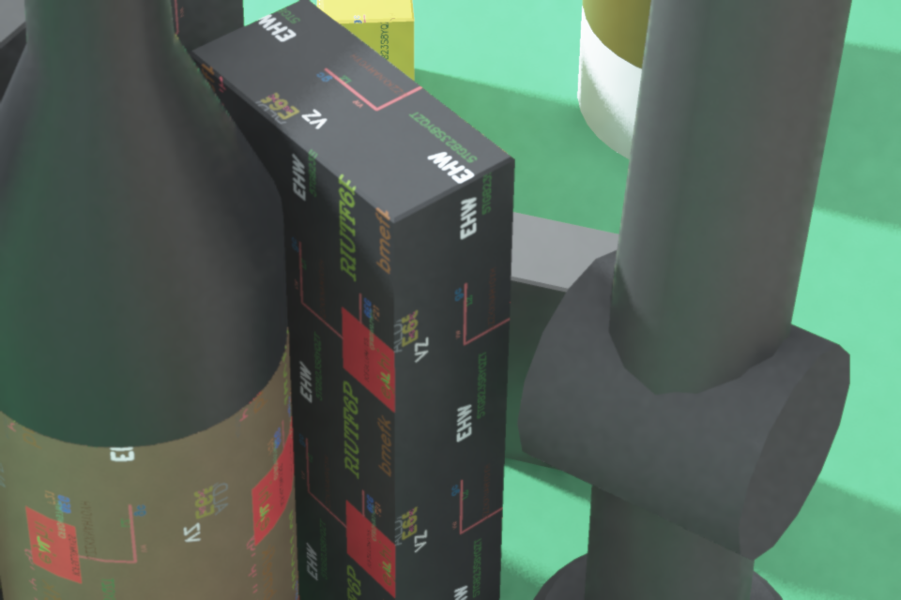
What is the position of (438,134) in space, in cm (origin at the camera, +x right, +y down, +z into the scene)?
(-0.3, -4.0, 66.9)

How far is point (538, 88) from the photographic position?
0.98m

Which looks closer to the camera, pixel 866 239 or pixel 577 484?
pixel 577 484

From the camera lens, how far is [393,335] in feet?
2.20

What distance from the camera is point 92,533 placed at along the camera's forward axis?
0.66 metres

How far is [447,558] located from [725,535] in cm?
9.9

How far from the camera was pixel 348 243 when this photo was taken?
669mm

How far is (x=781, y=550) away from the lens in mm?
820

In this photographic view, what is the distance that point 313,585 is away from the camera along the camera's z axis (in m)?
0.78

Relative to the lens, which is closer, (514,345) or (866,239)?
(514,345)

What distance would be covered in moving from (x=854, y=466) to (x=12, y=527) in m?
0.28

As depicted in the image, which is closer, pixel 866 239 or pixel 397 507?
pixel 397 507

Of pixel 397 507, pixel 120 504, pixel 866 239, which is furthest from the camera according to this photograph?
pixel 866 239

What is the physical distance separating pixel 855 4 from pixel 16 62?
44.3cm

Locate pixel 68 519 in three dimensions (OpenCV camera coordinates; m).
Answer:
(-0.090, 0.052, 0.659)

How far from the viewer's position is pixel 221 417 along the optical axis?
0.65m

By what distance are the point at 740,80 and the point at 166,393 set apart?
0.15 m

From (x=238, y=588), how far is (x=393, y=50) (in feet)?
0.83

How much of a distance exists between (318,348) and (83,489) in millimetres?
83

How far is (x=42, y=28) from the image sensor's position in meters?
0.59

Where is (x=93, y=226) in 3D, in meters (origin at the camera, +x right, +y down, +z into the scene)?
(-0.077, -0.016, 0.607)

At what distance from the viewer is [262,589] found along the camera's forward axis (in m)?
0.70

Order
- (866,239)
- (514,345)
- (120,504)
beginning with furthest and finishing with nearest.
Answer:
1. (866,239)
2. (514,345)
3. (120,504)
